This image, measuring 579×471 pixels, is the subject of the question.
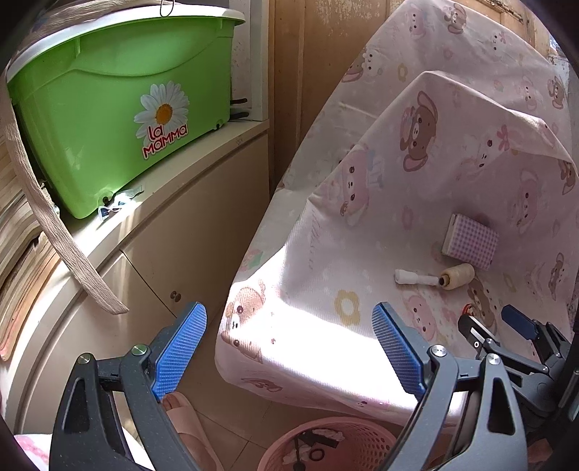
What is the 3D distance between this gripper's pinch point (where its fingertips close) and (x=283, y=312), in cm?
5.8

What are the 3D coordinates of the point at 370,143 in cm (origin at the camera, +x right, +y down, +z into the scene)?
(8.6, -10.1, 20.3)

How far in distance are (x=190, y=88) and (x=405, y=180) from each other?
36.8 cm

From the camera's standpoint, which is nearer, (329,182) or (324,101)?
(329,182)

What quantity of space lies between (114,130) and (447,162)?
0.421 metres

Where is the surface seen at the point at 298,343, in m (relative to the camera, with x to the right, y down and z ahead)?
(0.008, 0.081, 0.165)

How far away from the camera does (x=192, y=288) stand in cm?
43.4

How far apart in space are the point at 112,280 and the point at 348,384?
1.025 feet

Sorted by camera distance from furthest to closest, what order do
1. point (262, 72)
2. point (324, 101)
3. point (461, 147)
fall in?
point (324, 101)
point (262, 72)
point (461, 147)

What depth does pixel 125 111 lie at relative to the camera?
203mm

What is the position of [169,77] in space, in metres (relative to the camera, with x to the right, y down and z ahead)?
(-0.182, -0.252, 0.235)

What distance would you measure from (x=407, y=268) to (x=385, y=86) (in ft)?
0.845

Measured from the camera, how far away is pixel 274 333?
0.558ft

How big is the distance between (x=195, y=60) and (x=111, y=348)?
19.60 inches

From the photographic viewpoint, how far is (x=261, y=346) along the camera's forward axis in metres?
0.162

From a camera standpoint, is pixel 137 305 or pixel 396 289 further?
pixel 137 305

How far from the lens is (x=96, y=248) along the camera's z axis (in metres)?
0.202

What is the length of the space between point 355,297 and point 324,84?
1.915ft

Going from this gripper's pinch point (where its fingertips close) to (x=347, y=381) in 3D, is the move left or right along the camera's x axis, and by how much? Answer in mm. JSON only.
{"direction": "right", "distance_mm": 46}

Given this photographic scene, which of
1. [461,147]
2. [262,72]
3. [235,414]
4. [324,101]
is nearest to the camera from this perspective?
[461,147]

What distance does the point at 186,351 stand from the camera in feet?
0.273

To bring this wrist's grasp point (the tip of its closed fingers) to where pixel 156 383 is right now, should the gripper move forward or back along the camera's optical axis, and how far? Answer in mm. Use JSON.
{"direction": "back", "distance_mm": 75}

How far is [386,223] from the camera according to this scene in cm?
23.7

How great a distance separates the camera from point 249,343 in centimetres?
16.3

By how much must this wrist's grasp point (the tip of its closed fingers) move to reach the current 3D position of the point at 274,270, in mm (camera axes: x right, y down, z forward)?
(-11, -11, 55)

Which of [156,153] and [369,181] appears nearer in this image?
[369,181]

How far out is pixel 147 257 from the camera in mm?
296
